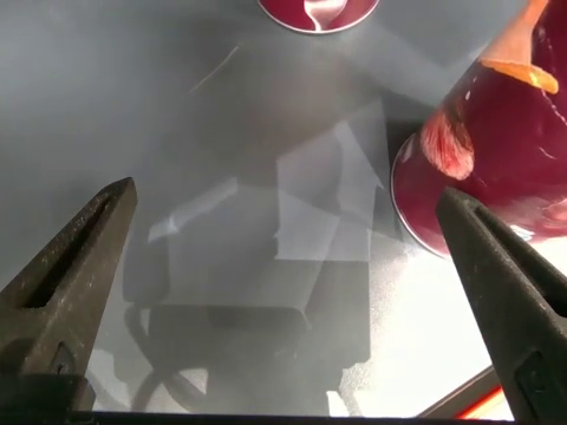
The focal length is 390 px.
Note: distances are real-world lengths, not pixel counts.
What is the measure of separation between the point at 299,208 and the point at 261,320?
52mm

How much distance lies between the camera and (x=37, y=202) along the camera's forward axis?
0.169m

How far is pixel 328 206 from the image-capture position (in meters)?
0.177

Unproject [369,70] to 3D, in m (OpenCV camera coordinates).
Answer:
(0.043, -0.071, 0.198)

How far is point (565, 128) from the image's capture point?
3.52 inches

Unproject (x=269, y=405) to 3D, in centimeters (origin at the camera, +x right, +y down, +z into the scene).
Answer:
(-0.6, 7.7, 15.3)

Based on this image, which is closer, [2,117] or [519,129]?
[519,129]

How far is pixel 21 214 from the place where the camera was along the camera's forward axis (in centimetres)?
16.8

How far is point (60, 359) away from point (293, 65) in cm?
16.8

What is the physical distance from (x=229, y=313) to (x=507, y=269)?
10.5cm

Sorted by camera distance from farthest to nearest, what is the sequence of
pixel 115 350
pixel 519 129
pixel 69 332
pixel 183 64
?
1. pixel 183 64
2. pixel 115 350
3. pixel 519 129
4. pixel 69 332

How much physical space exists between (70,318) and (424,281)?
14.0 cm

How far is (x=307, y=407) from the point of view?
6.07 inches

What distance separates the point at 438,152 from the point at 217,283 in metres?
0.100

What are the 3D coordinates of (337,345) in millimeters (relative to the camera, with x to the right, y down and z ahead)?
(22, 55, 161)

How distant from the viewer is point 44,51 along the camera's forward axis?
0.191 metres

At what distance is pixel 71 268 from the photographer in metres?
0.084

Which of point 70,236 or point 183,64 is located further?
point 183,64

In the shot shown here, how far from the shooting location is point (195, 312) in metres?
0.161

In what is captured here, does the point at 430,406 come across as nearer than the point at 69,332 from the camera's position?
No

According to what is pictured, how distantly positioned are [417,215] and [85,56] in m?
0.179

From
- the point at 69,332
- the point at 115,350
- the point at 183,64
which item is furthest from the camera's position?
the point at 183,64

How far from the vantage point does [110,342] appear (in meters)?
0.155
